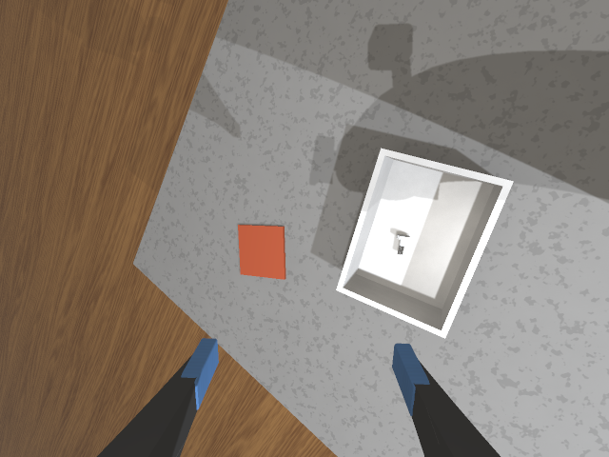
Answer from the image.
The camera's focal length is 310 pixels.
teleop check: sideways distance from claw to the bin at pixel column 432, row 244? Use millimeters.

Right: 134 millimeters.

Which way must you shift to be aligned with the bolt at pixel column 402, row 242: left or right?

Right.

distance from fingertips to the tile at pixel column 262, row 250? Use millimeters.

298 millimeters.

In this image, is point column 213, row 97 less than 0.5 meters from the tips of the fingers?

Yes.

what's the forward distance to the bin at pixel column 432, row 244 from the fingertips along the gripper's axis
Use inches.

8.1 inches.

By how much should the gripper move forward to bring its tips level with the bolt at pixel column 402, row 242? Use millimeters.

209 millimeters.

